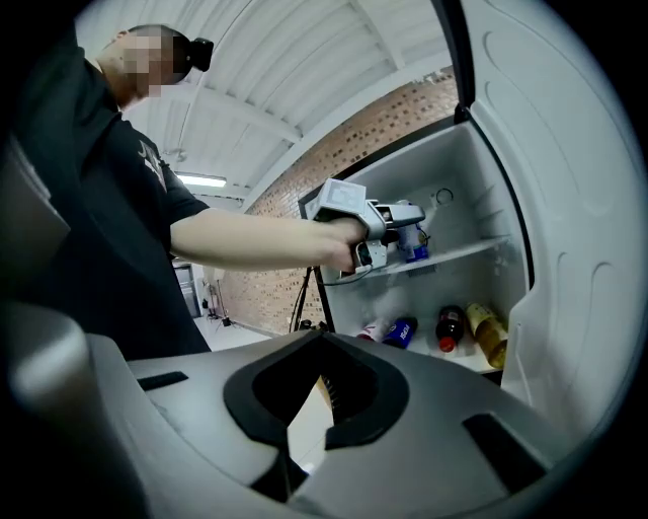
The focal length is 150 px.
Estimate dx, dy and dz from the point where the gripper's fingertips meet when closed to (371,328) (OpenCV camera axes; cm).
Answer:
(14.2, 16.2, 30.7)

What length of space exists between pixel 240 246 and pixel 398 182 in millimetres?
398

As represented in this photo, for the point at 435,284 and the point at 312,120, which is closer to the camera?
the point at 435,284

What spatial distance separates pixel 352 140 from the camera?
149.8cm

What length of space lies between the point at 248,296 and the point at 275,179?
2.531 m

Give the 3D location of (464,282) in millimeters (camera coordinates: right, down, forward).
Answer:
(420, 80, 365)

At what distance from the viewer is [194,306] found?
422.8 cm

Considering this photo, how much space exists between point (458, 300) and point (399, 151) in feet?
1.485

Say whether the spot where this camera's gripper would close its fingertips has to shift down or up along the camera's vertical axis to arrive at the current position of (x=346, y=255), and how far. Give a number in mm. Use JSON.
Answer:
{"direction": "up", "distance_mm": 53}

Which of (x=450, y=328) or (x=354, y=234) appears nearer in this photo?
(x=354, y=234)

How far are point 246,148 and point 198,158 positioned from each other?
2.614 feet

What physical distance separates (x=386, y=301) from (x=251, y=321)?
365.8 centimetres

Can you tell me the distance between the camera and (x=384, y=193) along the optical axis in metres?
0.405

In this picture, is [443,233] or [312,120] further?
[312,120]

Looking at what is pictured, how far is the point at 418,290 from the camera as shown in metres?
0.454

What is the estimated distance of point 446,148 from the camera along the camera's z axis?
0.234 meters

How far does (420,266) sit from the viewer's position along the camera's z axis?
32.1 cm

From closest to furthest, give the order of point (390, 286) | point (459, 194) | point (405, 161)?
point (405, 161)
point (459, 194)
point (390, 286)

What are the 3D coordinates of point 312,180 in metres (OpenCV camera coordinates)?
(-0.168, -0.983, 1.889)

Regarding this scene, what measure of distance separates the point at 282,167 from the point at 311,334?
2693 mm

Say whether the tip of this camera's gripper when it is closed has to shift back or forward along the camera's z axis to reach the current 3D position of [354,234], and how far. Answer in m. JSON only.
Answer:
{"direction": "forward", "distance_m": 0.116}

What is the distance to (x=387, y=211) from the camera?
9.67 inches

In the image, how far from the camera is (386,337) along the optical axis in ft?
1.213

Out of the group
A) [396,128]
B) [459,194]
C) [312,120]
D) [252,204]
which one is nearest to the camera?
[459,194]

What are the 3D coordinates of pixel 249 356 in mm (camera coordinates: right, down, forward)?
(-38, 51, 65)

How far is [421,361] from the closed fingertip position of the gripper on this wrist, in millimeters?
72

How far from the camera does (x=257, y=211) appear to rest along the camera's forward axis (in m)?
2.765
